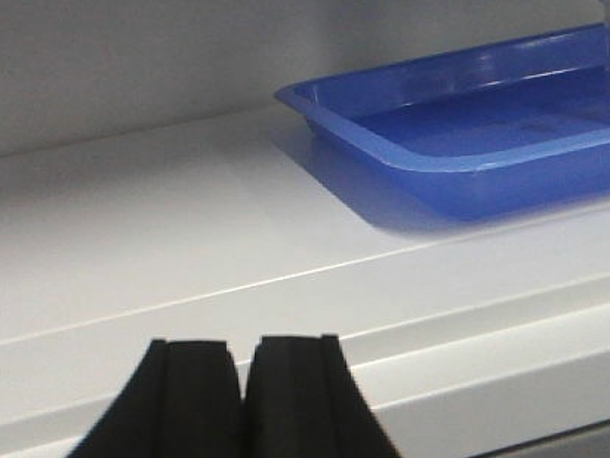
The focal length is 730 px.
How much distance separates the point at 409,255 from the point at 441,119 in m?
0.213

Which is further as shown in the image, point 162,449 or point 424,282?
point 424,282

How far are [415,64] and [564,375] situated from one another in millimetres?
349

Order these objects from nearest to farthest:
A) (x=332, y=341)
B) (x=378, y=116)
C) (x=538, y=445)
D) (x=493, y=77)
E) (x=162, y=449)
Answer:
1. (x=162, y=449)
2. (x=332, y=341)
3. (x=538, y=445)
4. (x=378, y=116)
5. (x=493, y=77)

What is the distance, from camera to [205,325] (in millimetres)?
265

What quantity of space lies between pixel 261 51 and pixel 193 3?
0.070m

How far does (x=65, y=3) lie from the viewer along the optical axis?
0.563m

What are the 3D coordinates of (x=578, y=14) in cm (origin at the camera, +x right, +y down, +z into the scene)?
(24.9, -19.8, 69.3)

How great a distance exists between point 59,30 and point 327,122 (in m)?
0.286

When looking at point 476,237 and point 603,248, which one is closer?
point 603,248

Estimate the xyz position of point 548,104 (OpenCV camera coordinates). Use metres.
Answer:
(0.155, -0.080, 0.484)

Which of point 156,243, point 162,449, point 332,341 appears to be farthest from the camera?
point 156,243

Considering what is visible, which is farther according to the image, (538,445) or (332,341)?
(538,445)

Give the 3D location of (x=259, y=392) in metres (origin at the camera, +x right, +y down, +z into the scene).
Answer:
(-0.006, 0.022, 0.098)

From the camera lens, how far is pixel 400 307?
25.9cm

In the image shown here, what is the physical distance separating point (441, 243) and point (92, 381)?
0.481 feet

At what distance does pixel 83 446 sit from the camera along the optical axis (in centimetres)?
8.3

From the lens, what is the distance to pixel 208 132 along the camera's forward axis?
0.569 metres

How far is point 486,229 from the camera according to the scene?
1.010ft

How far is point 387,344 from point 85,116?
43.1 centimetres

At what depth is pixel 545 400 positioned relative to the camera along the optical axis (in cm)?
22.3

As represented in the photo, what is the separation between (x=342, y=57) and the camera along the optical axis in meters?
0.641

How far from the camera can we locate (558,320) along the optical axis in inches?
9.62
